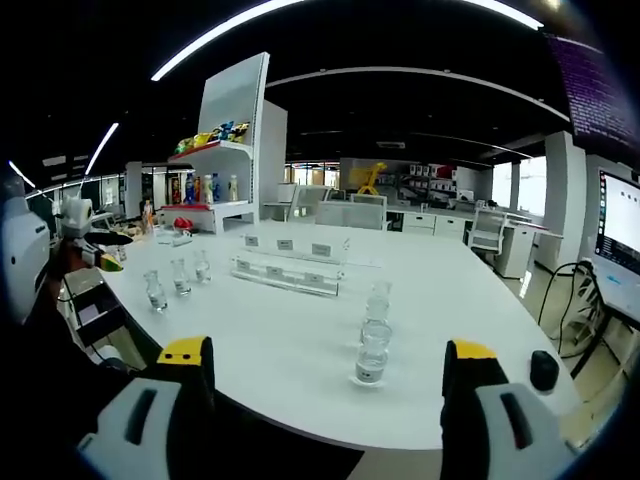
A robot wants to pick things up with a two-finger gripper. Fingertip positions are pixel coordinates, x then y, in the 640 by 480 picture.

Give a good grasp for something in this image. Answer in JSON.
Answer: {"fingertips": [[352, 353], [393, 336]]}

